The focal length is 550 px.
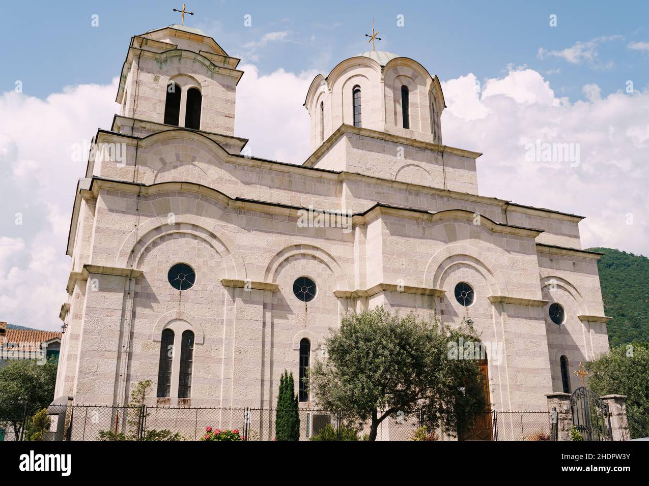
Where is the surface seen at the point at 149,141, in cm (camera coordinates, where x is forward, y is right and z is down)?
(1899, -605, -353)

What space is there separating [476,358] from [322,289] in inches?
223

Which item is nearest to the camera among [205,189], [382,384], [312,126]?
[382,384]

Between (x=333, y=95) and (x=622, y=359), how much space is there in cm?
1599

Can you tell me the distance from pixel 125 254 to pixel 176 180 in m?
3.59

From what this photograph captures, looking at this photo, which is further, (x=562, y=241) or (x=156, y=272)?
(x=562, y=241)

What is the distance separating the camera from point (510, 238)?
2118 cm

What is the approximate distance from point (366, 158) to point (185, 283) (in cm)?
924

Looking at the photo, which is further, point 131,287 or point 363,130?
point 363,130

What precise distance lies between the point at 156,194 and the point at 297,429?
28.0 ft

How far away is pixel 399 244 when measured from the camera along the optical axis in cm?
1916

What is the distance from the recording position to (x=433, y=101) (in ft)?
84.0

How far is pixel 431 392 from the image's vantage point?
15319mm

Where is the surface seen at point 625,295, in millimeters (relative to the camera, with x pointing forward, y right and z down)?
(54580, 29909, 5237)

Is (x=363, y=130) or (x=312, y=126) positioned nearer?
(x=363, y=130)

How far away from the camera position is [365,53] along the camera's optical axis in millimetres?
25390

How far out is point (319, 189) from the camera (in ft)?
68.8

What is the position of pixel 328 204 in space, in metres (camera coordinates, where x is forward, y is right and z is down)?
(20.89, 0.14, -1.46)

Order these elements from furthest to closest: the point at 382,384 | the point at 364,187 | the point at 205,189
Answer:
the point at 364,187
the point at 205,189
the point at 382,384

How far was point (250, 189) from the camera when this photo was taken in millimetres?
20111

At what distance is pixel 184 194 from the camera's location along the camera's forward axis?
18.0 meters

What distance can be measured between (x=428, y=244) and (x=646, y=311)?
132 feet

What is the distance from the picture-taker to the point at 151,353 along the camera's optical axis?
16221mm
